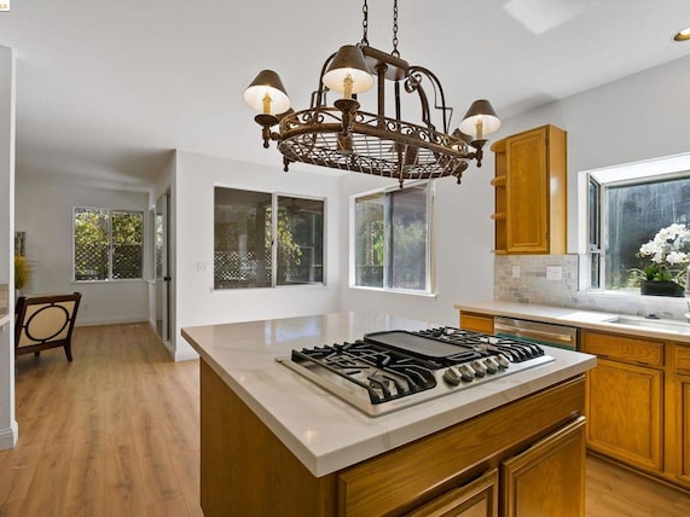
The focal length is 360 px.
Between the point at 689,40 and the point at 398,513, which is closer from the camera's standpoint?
the point at 398,513

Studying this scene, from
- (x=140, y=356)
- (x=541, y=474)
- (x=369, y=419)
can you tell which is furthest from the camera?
(x=140, y=356)

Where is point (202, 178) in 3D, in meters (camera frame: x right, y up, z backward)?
(-1.78, 1.01, -4.54)

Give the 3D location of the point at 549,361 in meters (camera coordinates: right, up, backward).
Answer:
(0.72, -0.37, -1.28)

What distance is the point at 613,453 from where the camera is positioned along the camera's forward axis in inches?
85.4

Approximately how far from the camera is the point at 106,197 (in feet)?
22.1

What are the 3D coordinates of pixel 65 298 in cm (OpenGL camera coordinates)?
(-311, -45, -405)

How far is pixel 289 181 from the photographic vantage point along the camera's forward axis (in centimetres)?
525

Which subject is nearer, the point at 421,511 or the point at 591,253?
the point at 421,511

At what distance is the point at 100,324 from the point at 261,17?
6.64 m

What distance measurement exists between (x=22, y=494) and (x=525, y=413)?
2.55 meters

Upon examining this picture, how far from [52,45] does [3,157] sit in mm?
780

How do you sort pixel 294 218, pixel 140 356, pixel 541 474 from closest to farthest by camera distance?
1. pixel 541 474
2. pixel 140 356
3. pixel 294 218

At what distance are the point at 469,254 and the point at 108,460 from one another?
3.30 meters

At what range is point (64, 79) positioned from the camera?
2.73m

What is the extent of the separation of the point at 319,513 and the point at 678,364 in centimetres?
216

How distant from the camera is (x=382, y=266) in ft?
16.3

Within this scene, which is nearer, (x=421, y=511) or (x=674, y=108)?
(x=421, y=511)

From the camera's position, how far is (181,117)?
3442 millimetres

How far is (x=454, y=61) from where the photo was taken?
7.96 ft

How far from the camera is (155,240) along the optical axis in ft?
21.1

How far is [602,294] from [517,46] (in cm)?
186

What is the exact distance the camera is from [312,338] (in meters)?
1.61
